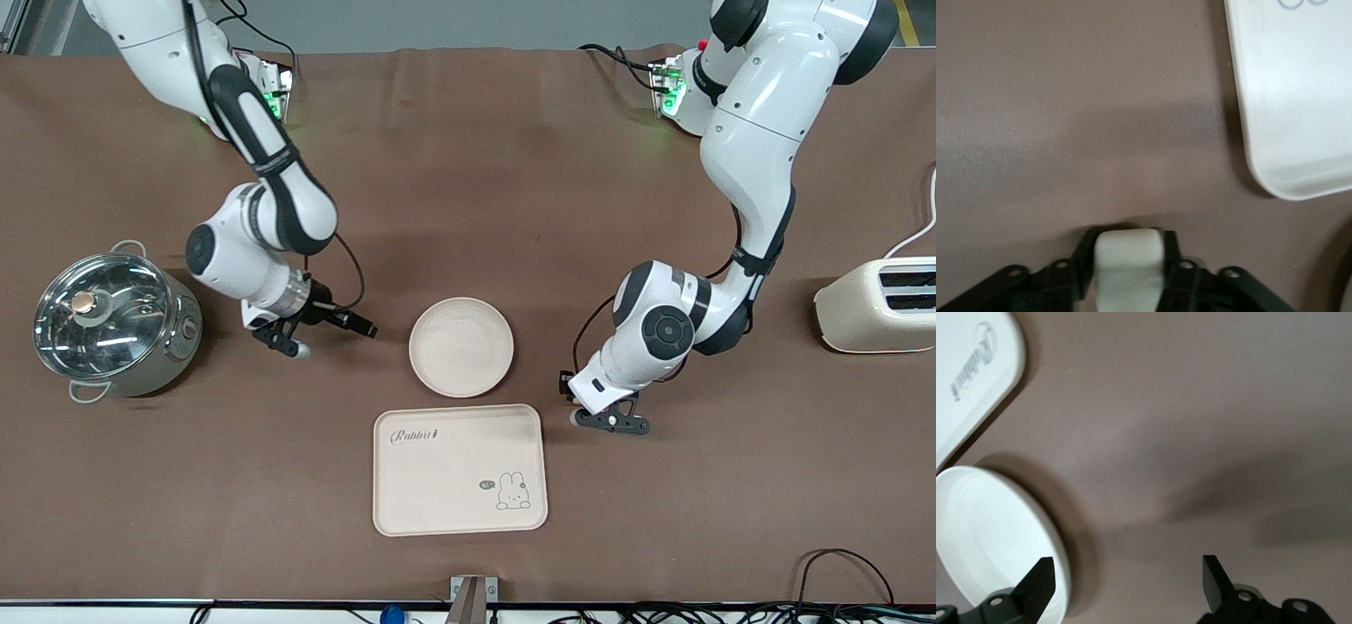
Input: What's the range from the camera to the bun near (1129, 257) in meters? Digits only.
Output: 0.125
